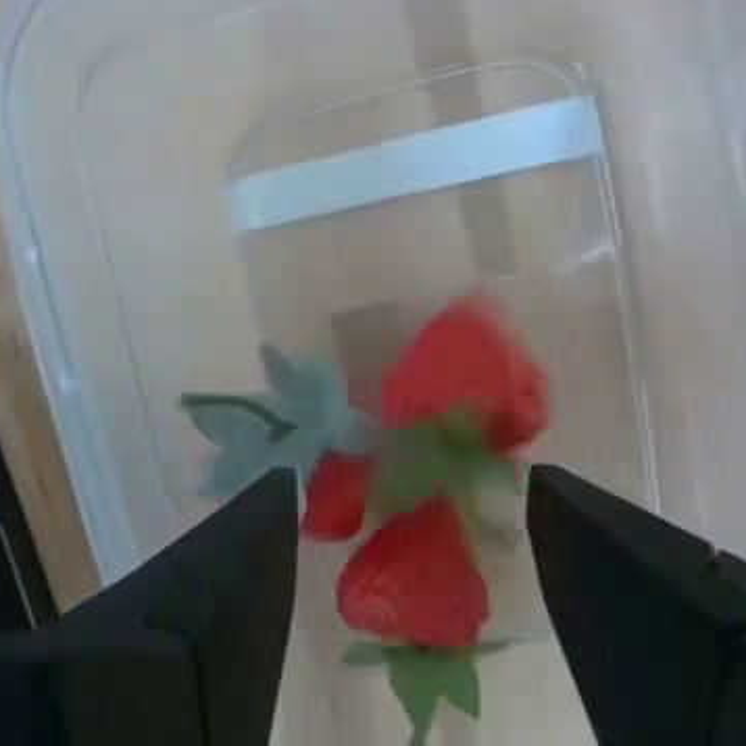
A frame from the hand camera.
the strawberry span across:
2.9 centimeters
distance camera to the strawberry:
13.6 centimeters
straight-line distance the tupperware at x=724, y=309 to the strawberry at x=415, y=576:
8.4 centimeters
